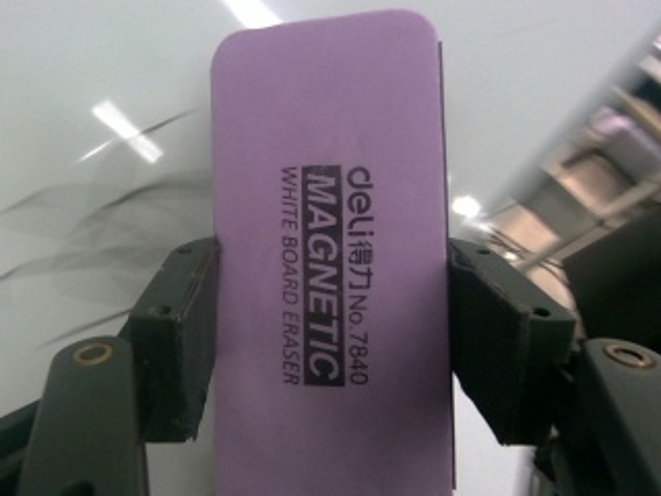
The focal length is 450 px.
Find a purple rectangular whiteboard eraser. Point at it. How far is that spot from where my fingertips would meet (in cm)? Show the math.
Where the fingertips would meet: at (323, 273), depth ≈ 11.2 cm
Purple rectangular whiteboard eraser: at (333, 373), depth ≈ 8.8 cm
Forward = object depth − fingertip depth = 8.8 − 11.2 = -2.4 cm
Right of the fingertips ≈ 0.0 cm
Down from the fingertips ≈ 1.8 cm
Total distance = √(forward² + right² + down²) = √((-2.4)² + 0.0² + 1.8²) = 3.0 cm
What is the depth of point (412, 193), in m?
0.085
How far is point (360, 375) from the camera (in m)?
0.087
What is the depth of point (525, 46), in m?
0.124
